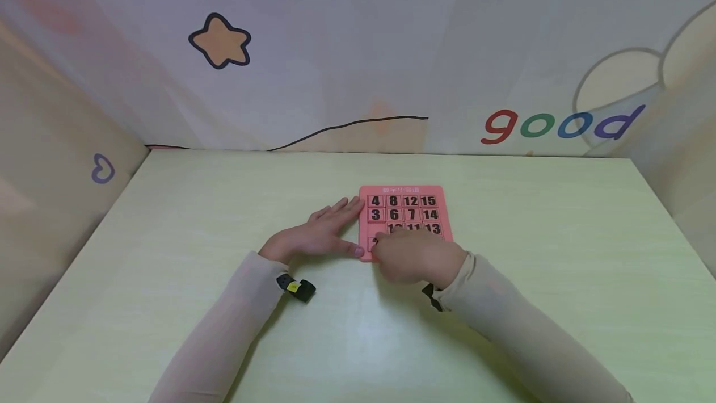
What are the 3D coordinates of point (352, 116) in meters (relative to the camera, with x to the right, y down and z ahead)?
(-0.011, -0.184, 0.570)

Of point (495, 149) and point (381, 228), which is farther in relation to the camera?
point (495, 149)

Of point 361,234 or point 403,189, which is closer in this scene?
point 361,234

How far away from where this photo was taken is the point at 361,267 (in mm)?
460

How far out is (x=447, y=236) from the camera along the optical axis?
19.01 inches

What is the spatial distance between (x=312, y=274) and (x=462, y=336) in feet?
0.764

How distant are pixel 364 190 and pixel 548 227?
31.8cm

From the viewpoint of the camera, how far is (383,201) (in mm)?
527

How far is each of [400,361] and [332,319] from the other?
4.29 inches

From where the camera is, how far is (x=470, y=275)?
29.4 centimetres

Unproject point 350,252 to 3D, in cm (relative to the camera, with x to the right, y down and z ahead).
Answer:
(-1.1, 8.9, 45.3)

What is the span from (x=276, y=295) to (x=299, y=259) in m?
0.089

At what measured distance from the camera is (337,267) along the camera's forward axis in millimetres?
460

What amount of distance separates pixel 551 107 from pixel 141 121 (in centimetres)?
82.3

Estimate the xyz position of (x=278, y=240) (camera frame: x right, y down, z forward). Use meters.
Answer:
(-0.112, 0.060, 0.407)

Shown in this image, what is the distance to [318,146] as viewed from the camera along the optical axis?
2.041 ft

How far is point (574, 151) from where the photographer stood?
1.944 feet

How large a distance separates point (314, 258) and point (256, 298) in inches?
4.77

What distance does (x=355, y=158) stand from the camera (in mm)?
619

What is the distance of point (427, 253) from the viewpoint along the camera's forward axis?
0.319 metres
